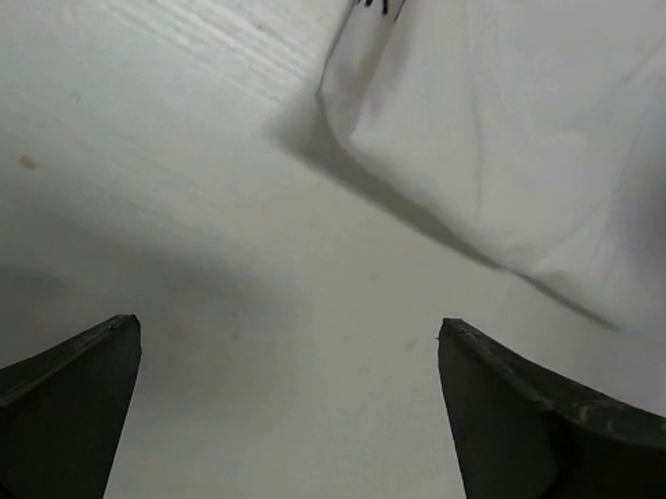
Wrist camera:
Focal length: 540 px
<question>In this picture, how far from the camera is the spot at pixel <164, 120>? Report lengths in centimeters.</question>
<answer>20.7 cm</answer>
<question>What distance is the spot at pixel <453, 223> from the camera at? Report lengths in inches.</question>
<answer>9.6 in</answer>
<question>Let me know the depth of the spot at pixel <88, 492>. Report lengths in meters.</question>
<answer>0.112 m</answer>
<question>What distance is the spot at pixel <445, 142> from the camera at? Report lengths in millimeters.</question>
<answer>213 mm</answer>
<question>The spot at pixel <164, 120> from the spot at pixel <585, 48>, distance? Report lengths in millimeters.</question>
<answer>200 mm</answer>
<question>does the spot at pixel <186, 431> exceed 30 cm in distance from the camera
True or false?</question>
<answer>False</answer>
